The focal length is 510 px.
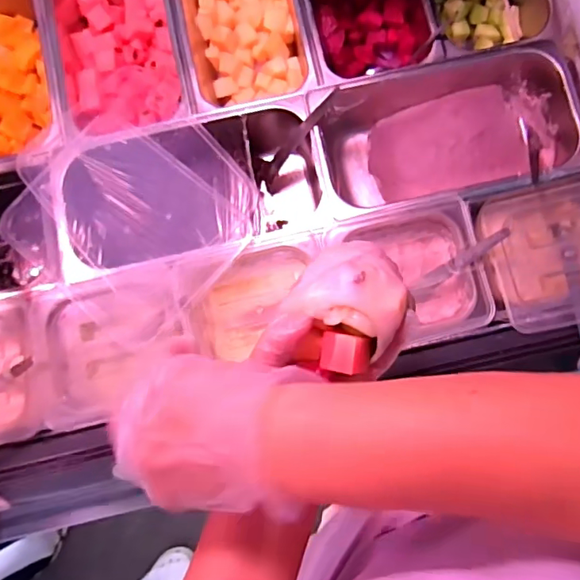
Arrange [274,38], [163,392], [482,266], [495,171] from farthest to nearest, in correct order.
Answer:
[274,38]
[495,171]
[482,266]
[163,392]

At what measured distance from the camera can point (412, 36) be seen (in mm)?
668

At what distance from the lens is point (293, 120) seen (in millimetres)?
630

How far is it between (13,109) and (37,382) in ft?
1.27

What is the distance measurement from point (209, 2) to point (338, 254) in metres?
0.52

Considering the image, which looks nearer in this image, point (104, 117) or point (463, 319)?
point (463, 319)

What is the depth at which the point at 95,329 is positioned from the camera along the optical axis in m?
0.64

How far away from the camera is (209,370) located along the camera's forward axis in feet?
0.99

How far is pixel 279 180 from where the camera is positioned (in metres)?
0.70

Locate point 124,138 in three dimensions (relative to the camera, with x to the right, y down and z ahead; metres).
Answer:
(-0.199, -0.187, 0.644)

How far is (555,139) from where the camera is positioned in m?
0.60

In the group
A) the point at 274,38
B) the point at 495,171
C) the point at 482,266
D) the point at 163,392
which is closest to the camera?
the point at 163,392

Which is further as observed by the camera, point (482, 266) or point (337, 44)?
point (337, 44)

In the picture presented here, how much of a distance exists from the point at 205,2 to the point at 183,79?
0.15 m

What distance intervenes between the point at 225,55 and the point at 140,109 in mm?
137

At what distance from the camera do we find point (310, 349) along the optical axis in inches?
14.46

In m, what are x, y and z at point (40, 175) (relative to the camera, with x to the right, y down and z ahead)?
(-0.296, -0.140, 0.652)

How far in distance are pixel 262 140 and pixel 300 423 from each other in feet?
1.74

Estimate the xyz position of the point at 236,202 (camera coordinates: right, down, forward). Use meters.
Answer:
(-0.060, -0.105, 0.612)

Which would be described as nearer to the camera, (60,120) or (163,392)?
(163,392)

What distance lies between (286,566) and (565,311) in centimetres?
39.4

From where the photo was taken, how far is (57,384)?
629mm

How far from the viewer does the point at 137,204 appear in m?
0.64
